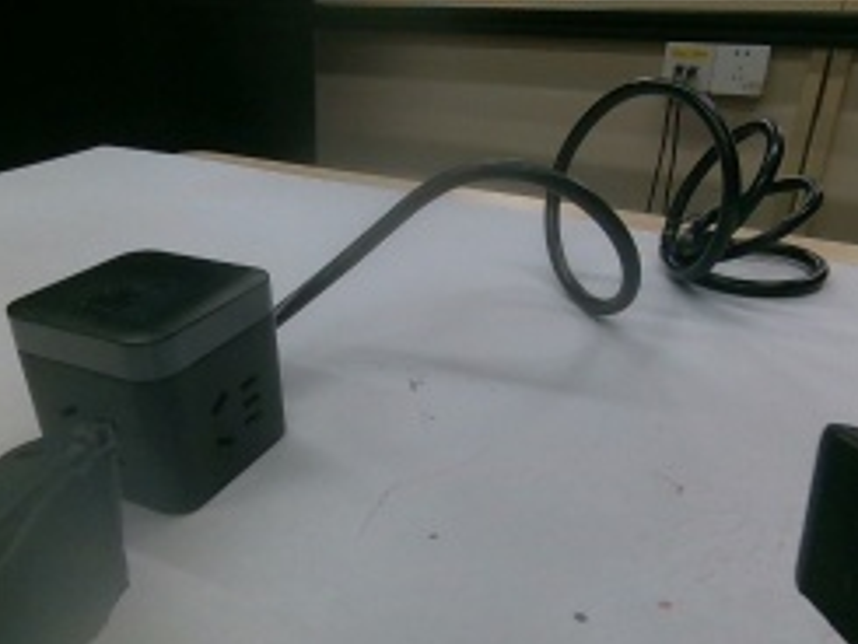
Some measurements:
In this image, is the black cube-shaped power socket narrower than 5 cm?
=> no
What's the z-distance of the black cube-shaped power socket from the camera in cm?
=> 19.5 cm
